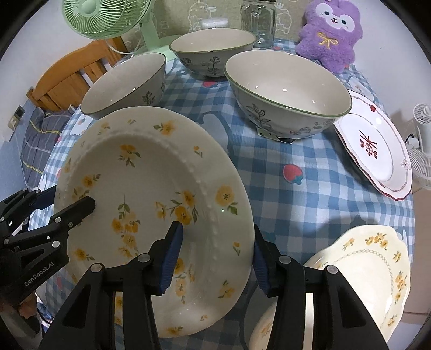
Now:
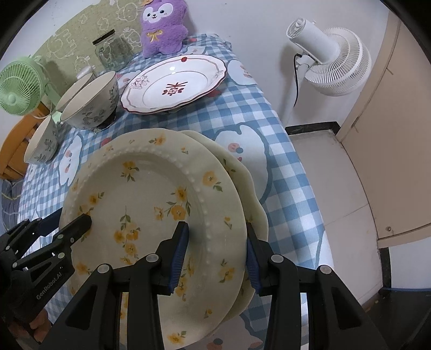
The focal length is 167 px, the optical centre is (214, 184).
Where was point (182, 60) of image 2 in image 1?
[371, 107]
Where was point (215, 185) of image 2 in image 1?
moved
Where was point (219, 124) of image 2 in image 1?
[397, 223]
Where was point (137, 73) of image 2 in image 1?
hidden
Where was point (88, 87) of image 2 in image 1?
[266, 55]
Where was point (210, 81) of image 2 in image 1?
[398, 165]
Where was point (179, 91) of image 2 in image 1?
[374, 154]
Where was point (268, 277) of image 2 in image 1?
on the gripper
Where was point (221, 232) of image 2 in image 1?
moved
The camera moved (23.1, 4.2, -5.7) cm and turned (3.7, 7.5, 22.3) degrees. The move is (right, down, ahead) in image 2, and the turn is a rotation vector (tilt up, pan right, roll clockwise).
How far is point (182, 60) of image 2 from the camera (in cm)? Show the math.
Same point in image 1: (371, 107)
Lens distortion: too large to triangulate
Depth ≈ 25.0 cm
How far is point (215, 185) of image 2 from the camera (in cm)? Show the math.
Same point in image 1: it moved, so can't triangulate
Depth ≈ 11.1 cm
